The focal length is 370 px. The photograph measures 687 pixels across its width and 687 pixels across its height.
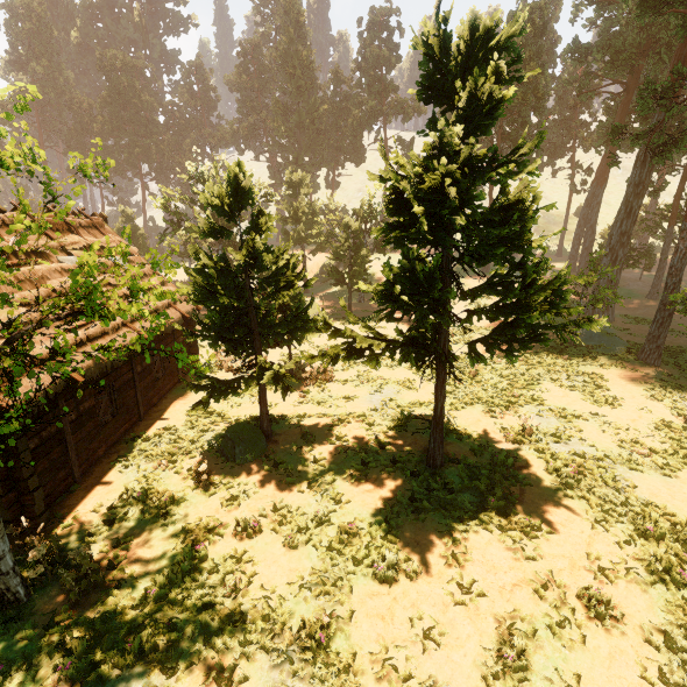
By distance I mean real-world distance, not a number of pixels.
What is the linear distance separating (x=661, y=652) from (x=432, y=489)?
529 cm

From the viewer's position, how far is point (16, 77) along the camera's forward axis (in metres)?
73.7

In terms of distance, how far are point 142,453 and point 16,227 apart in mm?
10204

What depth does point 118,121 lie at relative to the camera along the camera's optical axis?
54.6 m

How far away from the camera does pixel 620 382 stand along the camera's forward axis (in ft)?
58.1

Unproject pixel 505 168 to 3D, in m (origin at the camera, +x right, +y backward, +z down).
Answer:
(3.14, -7.24, -3.39)

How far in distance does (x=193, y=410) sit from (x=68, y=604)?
195 inches

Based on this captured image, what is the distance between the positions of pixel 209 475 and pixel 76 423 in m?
4.29

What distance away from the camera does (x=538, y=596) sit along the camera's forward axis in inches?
305

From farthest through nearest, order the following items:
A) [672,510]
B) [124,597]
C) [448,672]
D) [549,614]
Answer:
[672,510] → [124,597] → [549,614] → [448,672]

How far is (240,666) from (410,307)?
7844 mm

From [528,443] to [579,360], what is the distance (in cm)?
1047

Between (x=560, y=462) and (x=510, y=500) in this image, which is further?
(x=560, y=462)

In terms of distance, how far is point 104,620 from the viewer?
295 inches

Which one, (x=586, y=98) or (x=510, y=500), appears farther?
(x=586, y=98)

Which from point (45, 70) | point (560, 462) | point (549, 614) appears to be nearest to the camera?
point (549, 614)

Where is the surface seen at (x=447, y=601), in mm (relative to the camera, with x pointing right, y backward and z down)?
(2190, -7771, 5427)

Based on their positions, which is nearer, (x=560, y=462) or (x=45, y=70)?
(x=560, y=462)

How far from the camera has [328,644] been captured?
6979mm

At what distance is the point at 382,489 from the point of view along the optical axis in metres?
10.8

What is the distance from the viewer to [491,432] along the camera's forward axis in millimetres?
13280

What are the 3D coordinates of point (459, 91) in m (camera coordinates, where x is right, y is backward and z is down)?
(2.39, -7.72, -5.19)

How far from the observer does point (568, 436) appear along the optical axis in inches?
516
